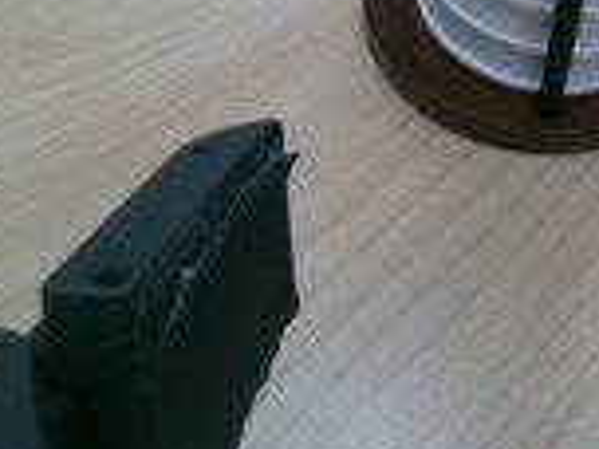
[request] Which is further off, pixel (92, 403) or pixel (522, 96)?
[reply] It's pixel (522, 96).
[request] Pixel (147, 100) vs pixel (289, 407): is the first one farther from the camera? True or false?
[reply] True
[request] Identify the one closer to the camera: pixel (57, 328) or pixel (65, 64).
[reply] The closer one is pixel (57, 328).
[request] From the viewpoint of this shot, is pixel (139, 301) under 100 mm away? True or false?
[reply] True
